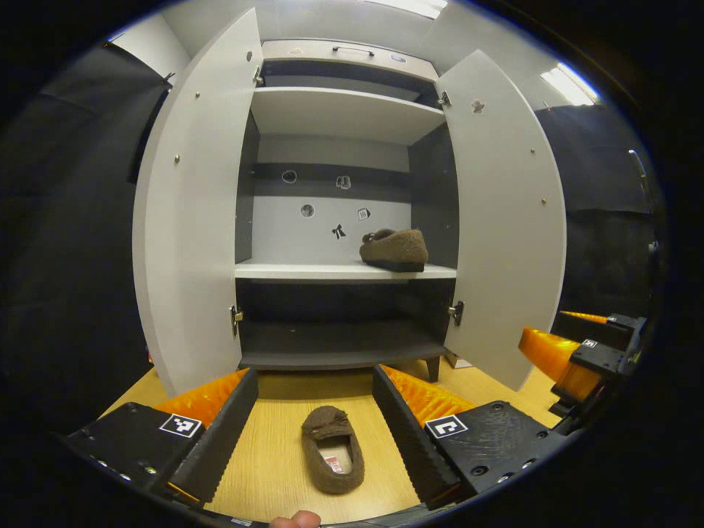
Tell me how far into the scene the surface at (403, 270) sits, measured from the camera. around 44.1 cm
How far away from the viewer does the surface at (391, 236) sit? around 45.1 cm
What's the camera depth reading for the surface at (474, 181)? around 41.7 cm
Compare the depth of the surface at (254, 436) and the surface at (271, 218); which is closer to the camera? the surface at (254, 436)
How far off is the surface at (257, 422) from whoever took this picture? around 33.5 cm
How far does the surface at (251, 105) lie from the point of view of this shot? around 42.5 cm
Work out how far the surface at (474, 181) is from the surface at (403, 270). around 26.5 cm
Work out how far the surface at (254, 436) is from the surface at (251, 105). around 84.4 cm
